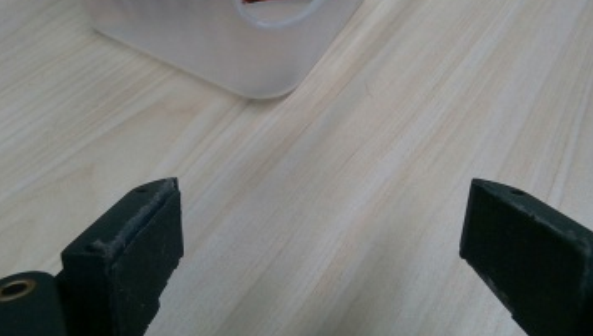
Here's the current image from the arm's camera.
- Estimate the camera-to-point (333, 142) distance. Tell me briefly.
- Point (333, 142) is at a depth of 170mm.
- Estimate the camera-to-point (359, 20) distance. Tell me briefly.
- Point (359, 20) is at a depth of 217mm.
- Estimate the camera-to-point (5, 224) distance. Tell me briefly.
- Point (5, 224) is at a depth of 145mm.
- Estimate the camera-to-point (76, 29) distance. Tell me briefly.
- Point (76, 29) is at a depth of 206mm.
